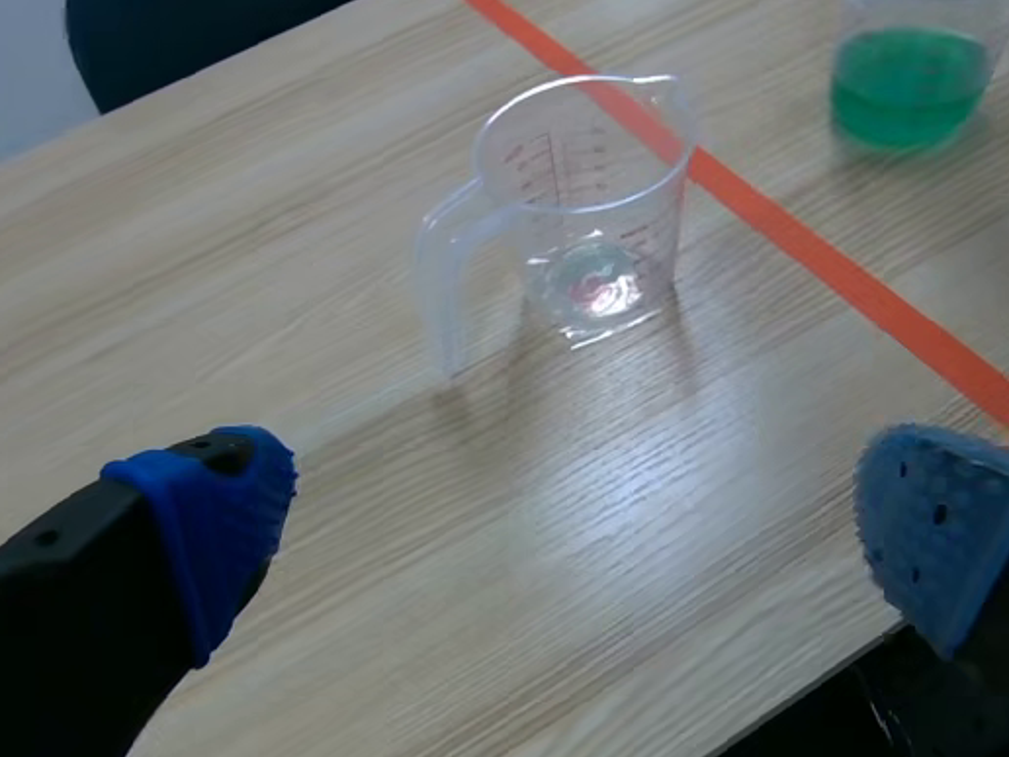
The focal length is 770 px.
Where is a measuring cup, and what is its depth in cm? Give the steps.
Position in the image: (607, 214)
Edges: (417, 249), (683, 185)
Apparent size = sqrt((683 - 417)**2 + (249 - 185)**2) = 274 px
Actual size ~ 11.0 cm
Depth = focal length * actual size / apparent size = 770 * 11.0 / 274 = 30.9 cm
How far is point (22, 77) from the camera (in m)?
0.810
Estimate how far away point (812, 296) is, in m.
0.360
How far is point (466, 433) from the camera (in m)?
0.351
